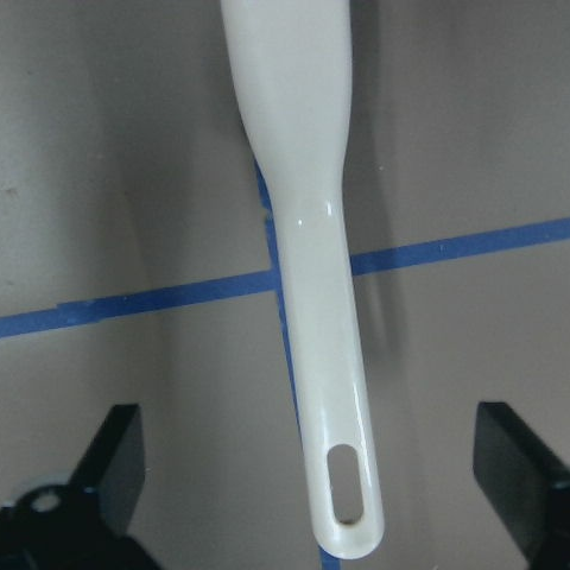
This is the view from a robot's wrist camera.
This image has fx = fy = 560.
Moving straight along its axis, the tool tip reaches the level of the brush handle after 3.2 cm.
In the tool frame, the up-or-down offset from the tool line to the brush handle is 10.7 cm up.
